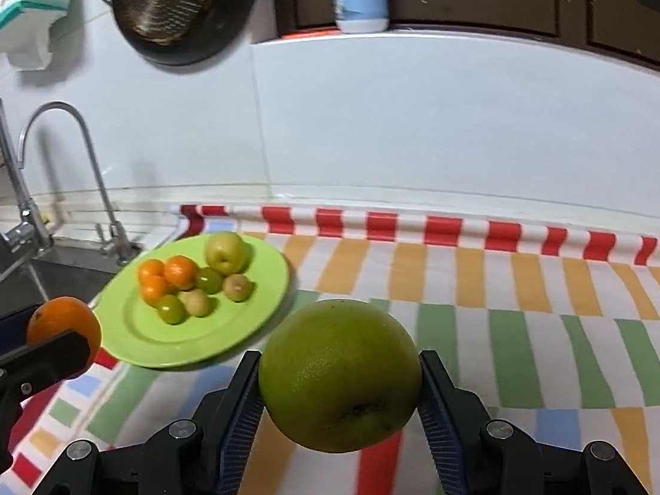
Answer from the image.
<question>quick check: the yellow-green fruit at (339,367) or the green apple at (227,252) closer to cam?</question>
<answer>the yellow-green fruit</answer>
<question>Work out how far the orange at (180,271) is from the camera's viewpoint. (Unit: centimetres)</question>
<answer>around 36.3 centimetres</answer>
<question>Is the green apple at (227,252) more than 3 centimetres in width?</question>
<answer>yep</answer>
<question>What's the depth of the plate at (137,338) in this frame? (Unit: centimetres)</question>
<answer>around 31.4 centimetres</answer>
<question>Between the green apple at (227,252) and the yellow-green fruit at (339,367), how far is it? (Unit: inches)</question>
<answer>around 12.4 inches</answer>
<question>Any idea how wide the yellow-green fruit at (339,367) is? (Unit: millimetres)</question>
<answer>around 46 millimetres</answer>
